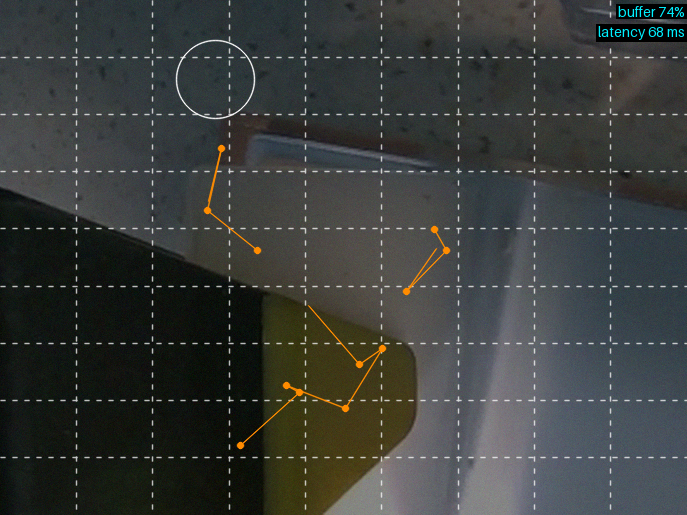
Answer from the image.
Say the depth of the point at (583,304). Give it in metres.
around 0.142 metres
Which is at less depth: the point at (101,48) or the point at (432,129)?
the point at (432,129)
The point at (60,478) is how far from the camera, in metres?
around 0.094 metres
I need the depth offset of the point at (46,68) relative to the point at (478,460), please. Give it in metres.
around 0.097 metres
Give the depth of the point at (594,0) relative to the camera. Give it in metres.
around 0.145 metres
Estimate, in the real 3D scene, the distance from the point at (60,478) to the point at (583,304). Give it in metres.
around 0.095 metres
